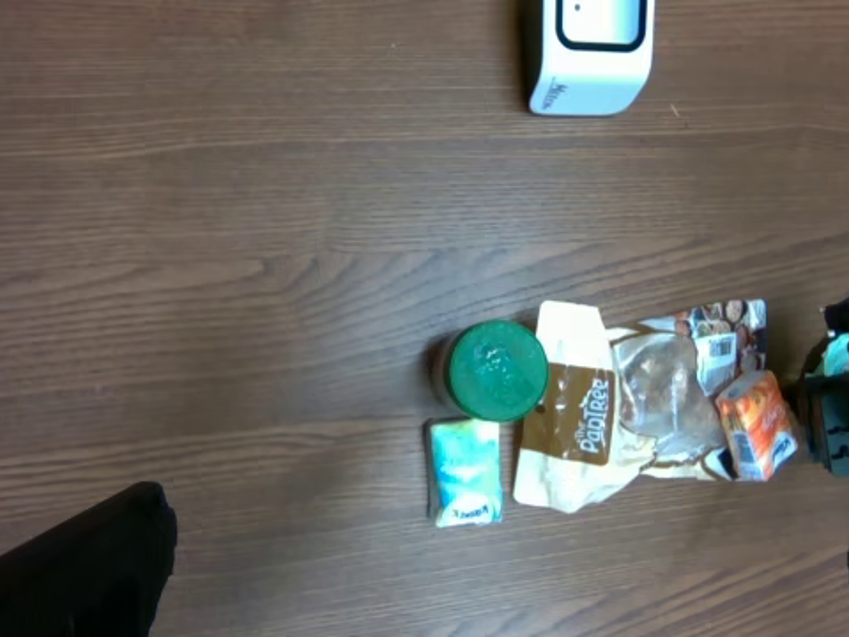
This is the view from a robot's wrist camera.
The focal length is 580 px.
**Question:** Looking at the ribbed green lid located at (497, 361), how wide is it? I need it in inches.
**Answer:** 2.6 in

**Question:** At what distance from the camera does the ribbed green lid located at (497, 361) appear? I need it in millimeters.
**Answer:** 369 mm

